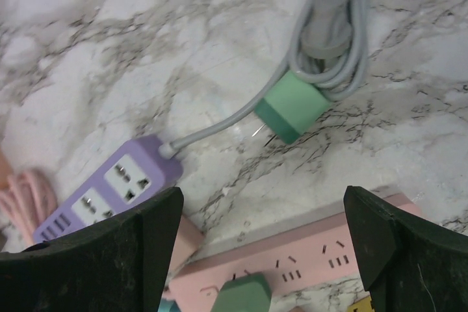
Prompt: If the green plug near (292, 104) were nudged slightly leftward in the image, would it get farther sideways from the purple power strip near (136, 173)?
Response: No

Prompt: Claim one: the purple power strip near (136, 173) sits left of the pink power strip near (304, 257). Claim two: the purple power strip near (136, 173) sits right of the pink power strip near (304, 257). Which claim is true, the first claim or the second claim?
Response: The first claim

